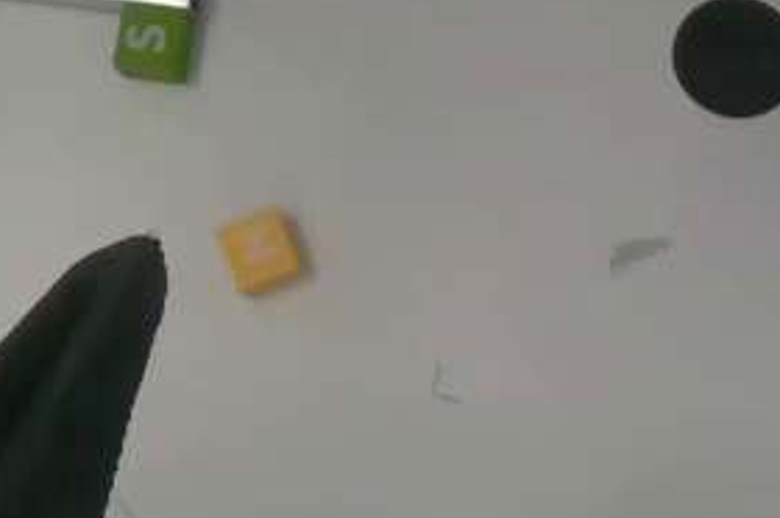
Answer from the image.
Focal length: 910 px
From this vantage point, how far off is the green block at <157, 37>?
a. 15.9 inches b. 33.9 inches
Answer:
a
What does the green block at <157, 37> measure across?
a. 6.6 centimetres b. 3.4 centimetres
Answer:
b
